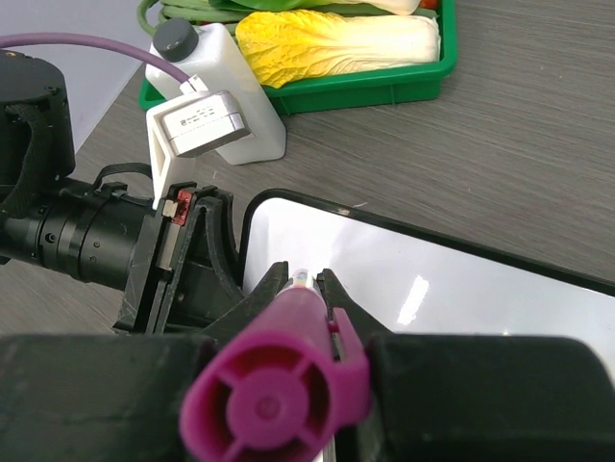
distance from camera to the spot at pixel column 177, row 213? 8.3 in
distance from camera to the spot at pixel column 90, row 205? 8.6 in
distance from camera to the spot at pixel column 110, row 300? 17.6 in
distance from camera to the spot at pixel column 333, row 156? 16.8 in
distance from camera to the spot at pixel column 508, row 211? 13.9 in
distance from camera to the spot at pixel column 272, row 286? 4.7 in
